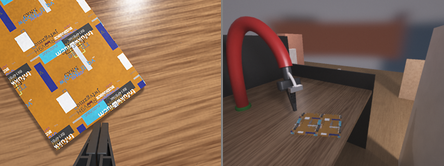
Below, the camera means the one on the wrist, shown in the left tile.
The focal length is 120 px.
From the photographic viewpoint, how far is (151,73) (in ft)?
0.69

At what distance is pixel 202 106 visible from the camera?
8.18 inches

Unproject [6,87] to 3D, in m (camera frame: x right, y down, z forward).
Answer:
(-0.167, 0.007, 0.196)

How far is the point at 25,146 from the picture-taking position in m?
0.19

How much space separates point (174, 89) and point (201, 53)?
0.267 feet

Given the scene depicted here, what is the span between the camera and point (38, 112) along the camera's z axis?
185 millimetres

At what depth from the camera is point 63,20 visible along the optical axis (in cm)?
20.3

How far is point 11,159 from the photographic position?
184 millimetres

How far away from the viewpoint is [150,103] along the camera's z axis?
0.669 feet

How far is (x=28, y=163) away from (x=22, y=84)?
123 millimetres

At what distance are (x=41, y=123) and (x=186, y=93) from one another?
0.24m

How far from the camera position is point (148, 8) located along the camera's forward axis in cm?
22.3

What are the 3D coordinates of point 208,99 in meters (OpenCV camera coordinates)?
(0.168, 0.028, 0.210)

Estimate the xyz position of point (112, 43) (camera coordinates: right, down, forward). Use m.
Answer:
(0.003, -0.064, 0.202)

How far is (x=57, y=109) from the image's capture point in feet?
0.61
